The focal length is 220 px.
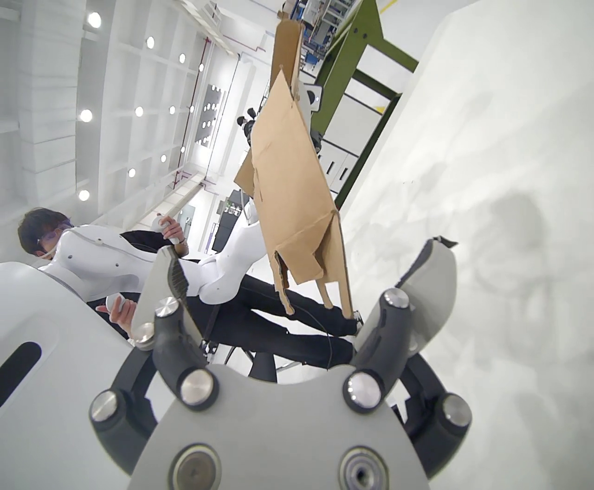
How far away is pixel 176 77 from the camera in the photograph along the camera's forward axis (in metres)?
6.088

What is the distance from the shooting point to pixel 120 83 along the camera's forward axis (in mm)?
4735

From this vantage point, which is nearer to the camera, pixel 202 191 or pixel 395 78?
pixel 395 78

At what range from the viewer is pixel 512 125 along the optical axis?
24.4cm

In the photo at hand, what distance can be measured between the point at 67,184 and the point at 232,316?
5.583m

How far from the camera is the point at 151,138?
237.05 inches

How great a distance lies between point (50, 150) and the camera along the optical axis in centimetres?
379.0

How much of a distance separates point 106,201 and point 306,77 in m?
5.842

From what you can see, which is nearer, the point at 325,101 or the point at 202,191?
the point at 325,101

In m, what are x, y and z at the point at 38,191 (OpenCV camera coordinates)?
(-4.446, -0.824, 3.778)

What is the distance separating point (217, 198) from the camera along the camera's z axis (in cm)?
676.0

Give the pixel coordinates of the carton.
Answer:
[290, 184]

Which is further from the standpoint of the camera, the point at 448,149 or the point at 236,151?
the point at 236,151

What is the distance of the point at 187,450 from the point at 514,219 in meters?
0.330

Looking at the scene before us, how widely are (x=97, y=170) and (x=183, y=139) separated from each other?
261.2 cm

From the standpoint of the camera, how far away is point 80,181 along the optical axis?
186.50 inches

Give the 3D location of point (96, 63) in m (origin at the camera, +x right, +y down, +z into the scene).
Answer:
(-3.712, -3.446, 4.081)

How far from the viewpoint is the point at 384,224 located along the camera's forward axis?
0.453m
